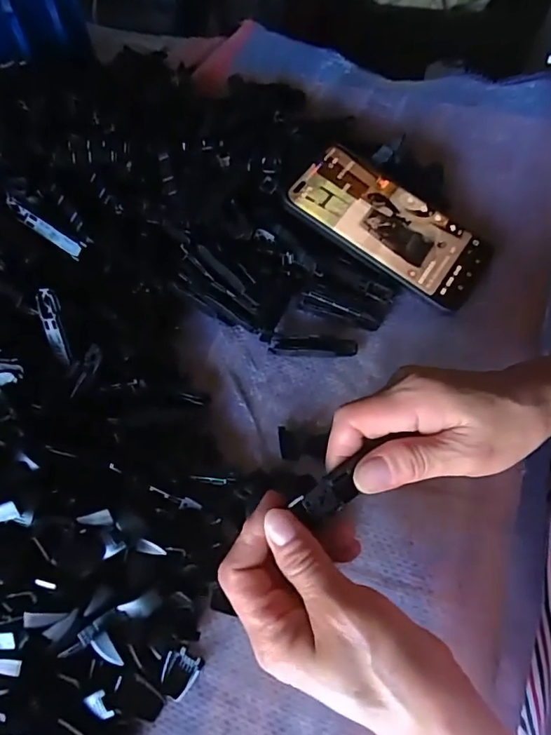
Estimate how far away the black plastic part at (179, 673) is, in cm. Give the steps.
Endpoints: (191, 652), (163, 694)
Actual size ≈ 2.7 cm
Size in the image = √((191 - 163)² + (694 - 652)²) = 50 px
Focal length ≈ 500 px
Distance = focal length · actual size / size in the image = 500 · 2.7 / 50 = 27.0 cm
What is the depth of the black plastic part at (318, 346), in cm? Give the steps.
Endpoints: (269, 342), (358, 347)
Actual size ≈ 6.7 cm
Size in the image = √((358 - 269)² + (347 - 342)²) = 89 px
Distance = focal length · actual size / size in the image = 500 · 6.7 / 89 = 37.6 cm
